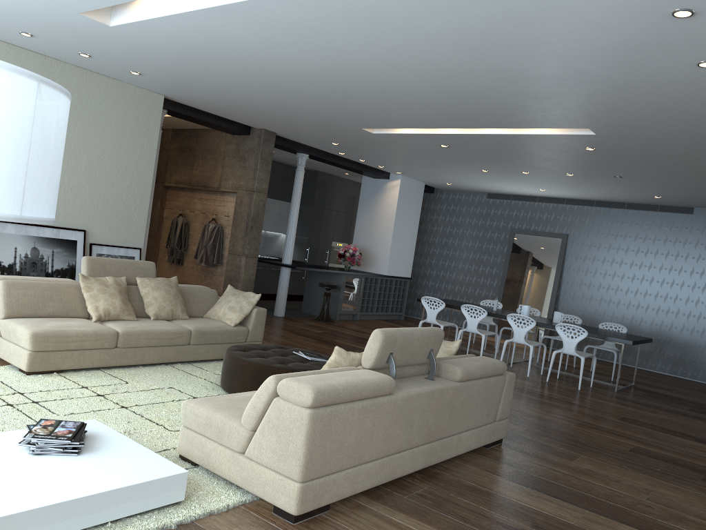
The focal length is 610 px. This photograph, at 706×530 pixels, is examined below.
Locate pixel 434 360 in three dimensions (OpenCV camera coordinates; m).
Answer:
(0.56, 0.66, 4.22)

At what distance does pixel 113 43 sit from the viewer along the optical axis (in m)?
5.83

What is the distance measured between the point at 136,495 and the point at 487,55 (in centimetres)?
378

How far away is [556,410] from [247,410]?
439 centimetres

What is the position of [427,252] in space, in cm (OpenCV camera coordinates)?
(170, -28, 1404)

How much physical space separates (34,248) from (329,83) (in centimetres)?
379

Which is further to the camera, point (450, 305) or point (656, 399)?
point (450, 305)

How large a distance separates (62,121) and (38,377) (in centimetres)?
388

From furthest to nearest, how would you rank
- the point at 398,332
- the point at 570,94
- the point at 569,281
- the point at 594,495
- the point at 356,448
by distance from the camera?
the point at 569,281, the point at 570,94, the point at 594,495, the point at 398,332, the point at 356,448

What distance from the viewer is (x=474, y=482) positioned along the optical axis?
404 cm

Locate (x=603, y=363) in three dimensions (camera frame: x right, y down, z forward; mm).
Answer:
(4549, 1783, 11097)

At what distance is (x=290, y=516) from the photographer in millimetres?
3085

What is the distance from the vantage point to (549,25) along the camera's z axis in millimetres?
3889

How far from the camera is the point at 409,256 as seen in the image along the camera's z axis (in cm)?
1306

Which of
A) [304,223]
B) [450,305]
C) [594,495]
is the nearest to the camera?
[594,495]

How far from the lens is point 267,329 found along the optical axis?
916cm

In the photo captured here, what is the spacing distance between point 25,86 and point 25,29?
5.24 metres

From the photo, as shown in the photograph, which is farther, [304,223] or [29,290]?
[304,223]

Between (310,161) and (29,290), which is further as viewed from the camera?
(310,161)

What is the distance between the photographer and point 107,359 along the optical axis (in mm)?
5390

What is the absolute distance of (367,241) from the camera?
1283 cm

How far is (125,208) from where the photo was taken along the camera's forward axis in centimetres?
774

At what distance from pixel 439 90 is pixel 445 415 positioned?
3.12 meters
